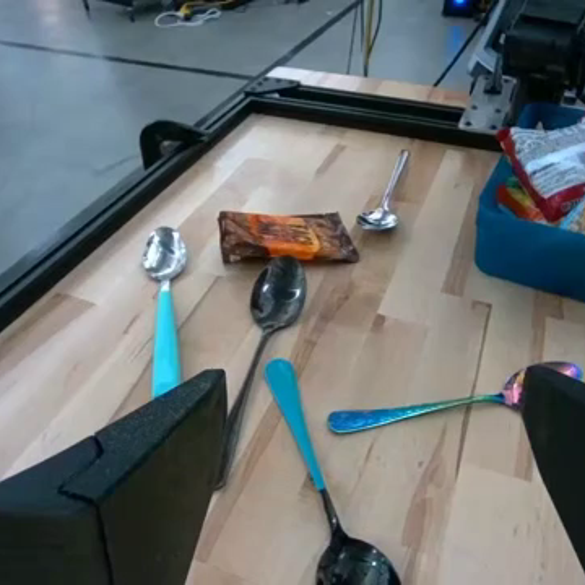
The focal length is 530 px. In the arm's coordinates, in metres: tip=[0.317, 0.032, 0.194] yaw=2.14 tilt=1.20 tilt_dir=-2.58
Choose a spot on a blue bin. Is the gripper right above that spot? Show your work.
Blue bin: at (567, 262)
Going straight down, the gripper lands: below the picture
Gap right in the picture ≈ 0.182 m
Gap up in the picture ≈ 0.266 m
Picture right, in the arm's axes = (cos(yaw), sin(yaw)) = (cos(2.14), sin(2.14)) = (-0.539, 0.842)
Picture up, in the arm's axes = (-sin(yaw), cos(yaw)) = (-0.842, -0.539)
Move = gap right * picture right + gap up * picture up = 0.182 * (-0.539, 0.842) + 0.266 * (-0.842, -0.539) = (-0.322, 0.010) m
Goal = tip + move = (0.317, 0.032) + (-0.322, 0.010) = (-0.005, 0.042) m
Distance to move = sqrt((-0.322)^2 + 0.010^2) = 0.322 m
Lined up (within 0.02 m)? 0.322 >= 0.02, so no
